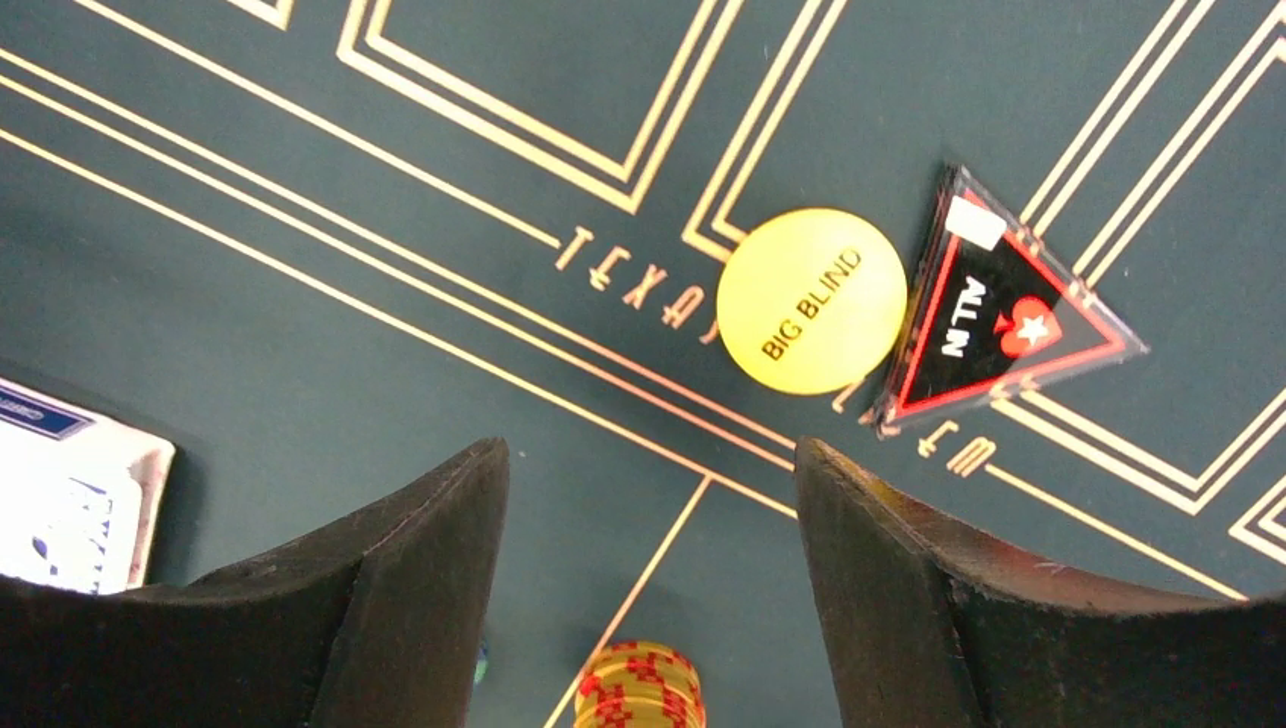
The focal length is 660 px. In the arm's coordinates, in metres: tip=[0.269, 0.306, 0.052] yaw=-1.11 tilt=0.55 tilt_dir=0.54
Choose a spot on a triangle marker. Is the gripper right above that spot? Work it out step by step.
Triangle marker: at (1010, 329)
Going straight down, the gripper lands at: (654, 429)
Offset right in the picture ≈ 0.090 m
Offset up in the picture ≈ 0.031 m
Picture right, in the arm's axes = (cos(yaw), sin(yaw)) = (cos(-1.11), sin(-1.11)) = (0.445, -0.896)
Picture up, in the arm's axes = (-sin(yaw), cos(yaw)) = (0.896, 0.445)
Move = offset right × picture right + offset up × picture up = 0.090 × (0.445, -0.896) + 0.031 × (0.896, 0.445) = (0.068, -0.067) m
Goal = tip + move = (0.269, 0.306) + (0.068, -0.067) = (0.337, 0.239) m
Length of the move = √(0.068² + (-0.067)²) = 0.095 m
Lined up (within 0.02 m)? 0.095 ≥ 0.02, so no
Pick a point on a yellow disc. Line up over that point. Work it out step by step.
Yellow disc: at (810, 302)
Going straight down, the gripper lands at: (654, 429)
Offset right in the picture ≈ 0.040 m
Offset up in the picture ≈ 0.037 m
Picture right, in the arm's axes = (cos(yaw), sin(yaw)) = (cos(-1.11), sin(-1.11)) = (0.445, -0.896)
Picture up, in the arm's axes = (-sin(yaw), cos(yaw)) = (0.896, 0.445)
Move = offset right × picture right + offset up × picture up = 0.040 × (0.445, -0.896) + 0.037 × (0.896, 0.445) = (0.051, -0.019) m
Goal = tip + move = (0.269, 0.306) + (0.051, -0.019) = (0.320, 0.287) m
Length of the move = √(0.051² + (-0.019)²) = 0.054 m
Already lined up (within 0.02 m)? 0.054 ≥ 0.02, so no
